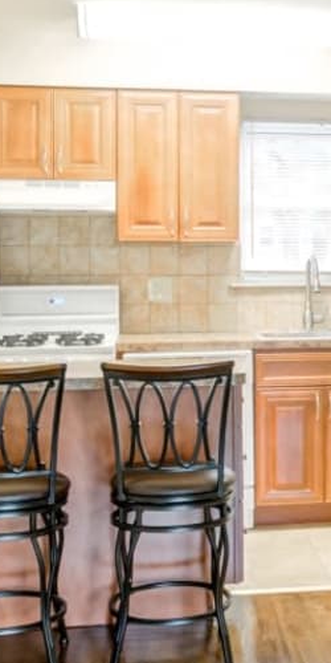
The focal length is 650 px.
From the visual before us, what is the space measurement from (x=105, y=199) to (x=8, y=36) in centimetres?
104

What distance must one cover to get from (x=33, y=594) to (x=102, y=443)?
1.77 feet

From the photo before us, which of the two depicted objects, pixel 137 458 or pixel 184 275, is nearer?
pixel 137 458

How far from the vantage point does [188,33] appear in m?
3.47

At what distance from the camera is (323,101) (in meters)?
3.88

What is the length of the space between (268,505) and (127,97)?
7.57ft

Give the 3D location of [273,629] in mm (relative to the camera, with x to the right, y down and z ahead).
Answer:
(388, 1069, 2428)

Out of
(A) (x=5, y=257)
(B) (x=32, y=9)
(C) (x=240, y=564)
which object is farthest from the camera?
(A) (x=5, y=257)

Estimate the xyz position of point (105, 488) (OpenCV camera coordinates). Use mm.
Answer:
(-221, 571, 2407)

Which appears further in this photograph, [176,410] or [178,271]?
[178,271]

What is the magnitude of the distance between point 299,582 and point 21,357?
5.41 ft

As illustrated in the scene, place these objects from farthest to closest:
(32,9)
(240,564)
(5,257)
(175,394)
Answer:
(5,257), (32,9), (240,564), (175,394)

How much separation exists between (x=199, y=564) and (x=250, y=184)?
2.35 m

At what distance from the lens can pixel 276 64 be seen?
3.62 m

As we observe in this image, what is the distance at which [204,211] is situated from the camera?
11.9 ft

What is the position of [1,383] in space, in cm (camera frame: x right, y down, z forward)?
(-48, 15, 191)

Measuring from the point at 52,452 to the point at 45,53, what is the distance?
7.89 ft

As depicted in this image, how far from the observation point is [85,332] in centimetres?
379

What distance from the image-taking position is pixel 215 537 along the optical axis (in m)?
2.29

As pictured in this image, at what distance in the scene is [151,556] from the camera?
2440 millimetres

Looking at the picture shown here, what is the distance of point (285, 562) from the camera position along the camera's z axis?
3.01 meters

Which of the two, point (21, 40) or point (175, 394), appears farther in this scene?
point (21, 40)

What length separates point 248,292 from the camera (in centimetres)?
399
